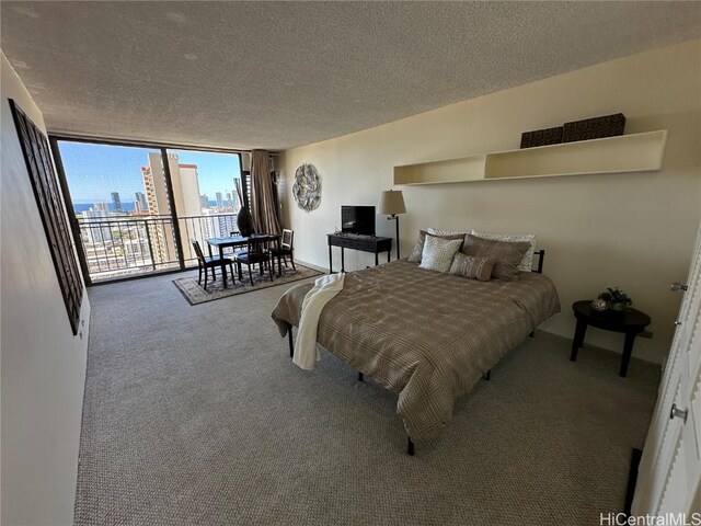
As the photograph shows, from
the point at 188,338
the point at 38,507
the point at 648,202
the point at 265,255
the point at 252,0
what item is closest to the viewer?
the point at 38,507

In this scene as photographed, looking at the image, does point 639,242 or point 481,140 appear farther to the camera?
point 481,140

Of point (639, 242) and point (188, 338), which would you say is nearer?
point (639, 242)

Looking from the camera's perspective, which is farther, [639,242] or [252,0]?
[639,242]

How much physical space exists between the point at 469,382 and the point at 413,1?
6.96 ft

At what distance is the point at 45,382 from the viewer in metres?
1.33

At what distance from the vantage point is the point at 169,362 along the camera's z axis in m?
2.57

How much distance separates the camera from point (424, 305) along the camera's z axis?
2.11 metres

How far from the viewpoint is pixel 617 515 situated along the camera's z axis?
1294 mm

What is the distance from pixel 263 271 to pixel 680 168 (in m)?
5.29

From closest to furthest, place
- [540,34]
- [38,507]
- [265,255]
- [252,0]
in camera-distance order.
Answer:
[38,507] → [252,0] → [540,34] → [265,255]

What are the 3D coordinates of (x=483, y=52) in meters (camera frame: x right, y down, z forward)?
(0.97, -1.54, 2.09)

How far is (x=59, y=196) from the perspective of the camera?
3727mm

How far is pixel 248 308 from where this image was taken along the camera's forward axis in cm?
376

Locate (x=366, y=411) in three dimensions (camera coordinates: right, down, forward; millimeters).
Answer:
(108, 1006, 1947)

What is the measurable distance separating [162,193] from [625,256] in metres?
7.07

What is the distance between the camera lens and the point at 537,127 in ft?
8.96

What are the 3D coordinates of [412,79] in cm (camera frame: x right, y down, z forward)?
(55, -163, 255)

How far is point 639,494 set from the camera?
1.21m

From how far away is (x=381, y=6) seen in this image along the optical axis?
1.57 metres

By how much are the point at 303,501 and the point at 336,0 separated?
100 inches

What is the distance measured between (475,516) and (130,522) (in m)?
1.57

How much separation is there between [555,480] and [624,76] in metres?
2.91
